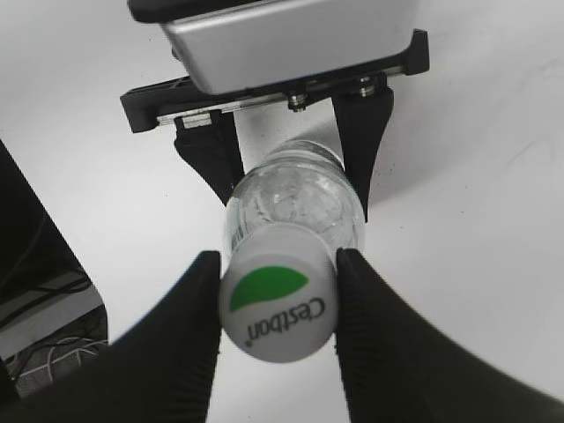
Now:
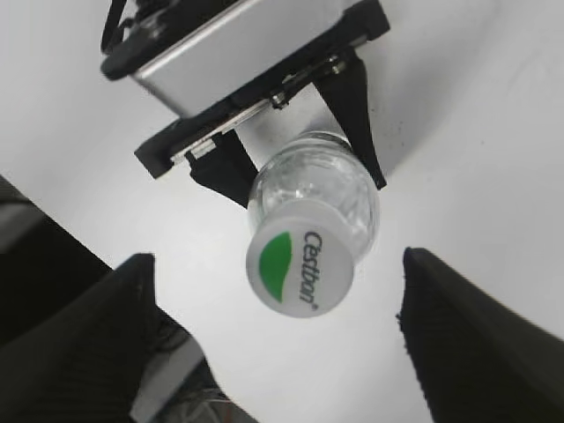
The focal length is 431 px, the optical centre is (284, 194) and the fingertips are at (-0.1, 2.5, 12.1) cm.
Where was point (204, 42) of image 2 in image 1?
[256, 21]
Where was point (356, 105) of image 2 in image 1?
[369, 135]
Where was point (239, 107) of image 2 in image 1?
[253, 95]
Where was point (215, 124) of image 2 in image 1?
[220, 101]
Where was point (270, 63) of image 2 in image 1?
[312, 71]
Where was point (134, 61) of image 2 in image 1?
[170, 10]
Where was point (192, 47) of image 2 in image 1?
[241, 21]
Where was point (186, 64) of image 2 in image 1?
[227, 36]
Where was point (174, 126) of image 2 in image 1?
[175, 86]
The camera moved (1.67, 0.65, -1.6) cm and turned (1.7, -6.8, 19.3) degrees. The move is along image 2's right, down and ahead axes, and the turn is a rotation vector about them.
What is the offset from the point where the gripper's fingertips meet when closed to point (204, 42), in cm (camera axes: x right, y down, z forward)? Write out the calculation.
In image 1: (256, 21)
Lens distortion: small
With the camera's turn undone = (256, 21) rotated by (-1.7, 6.8, -19.3) degrees = (254, 47)
Shift in x = 254 - 204 = 50 px
Pixels from centre = 254 - 284 = -30 px
Depth = (focal length * move right - pixels from centre * move ahead) / shift = (431 * 1.67 - (-30) * (-1.6)) / 50 = (719.77 - 48) / 50 = 671.77 / 50 = 13.4 cm
Right of the camera = (x - centre x) * depth / focal length = (204 - 284) * 13.4 / 431 = -2.5 cm
Down from the camera = (y - centre y) * depth / focal length = (42 - 194) * 13.4 / 431 = -4.7 cm
Offset = (right, down, depth) - fingertips = (-2.5, -4.7, 13.4) - (-0.1, 2.5, 12.1) = (-2.4, -7.2, 1.3) cm
Would closing now pinch that exact spot? no
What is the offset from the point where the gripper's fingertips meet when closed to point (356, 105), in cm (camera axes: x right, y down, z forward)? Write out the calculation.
In image 1: (369, 135)
Lens distortion: small
With the camera's turn undone = (369, 135) rotated by (-1.7, 6.8, -19.3) degrees = (399, 112)
Shift in x = 399 - 356 = 43 px
Pixels from centre = 399 - 284 = 115 px
Depth = (focal length * move right - pixels from centre * move ahead) / shift = (431 * 1.67 - 115 * (-1.6)) / 43 = (719.77 - (-184)) / 43 = 903.77 / 43 = 21.0 cm
Right of the camera = (x - centre x) * depth / focal length = (356 - 284) * 21.0 / 431 = 3.5 cm
Down from the camera = (y - centre y) * depth / focal length = (105 - 194) * 21.0 / 431 = -4.3 cm
Offset = (right, down, depth) - fingertips = (3.5, -4.3, 21.0) - (-0.1, 2.5, 12.1) = (3.6, -6.8, 8.9) cm
Would closing now pinch that exact spot? no
